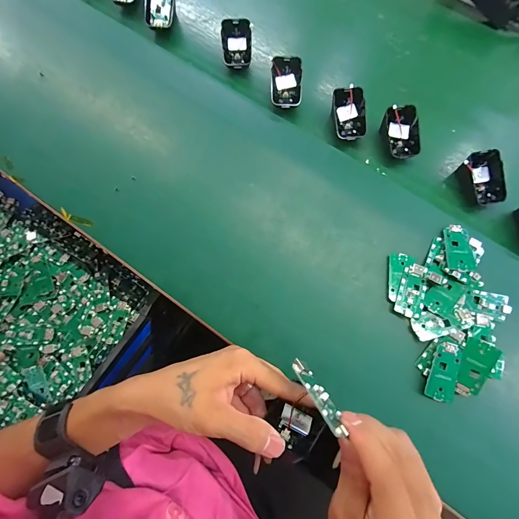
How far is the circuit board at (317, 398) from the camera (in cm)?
23.3
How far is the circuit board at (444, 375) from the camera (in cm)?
33.6
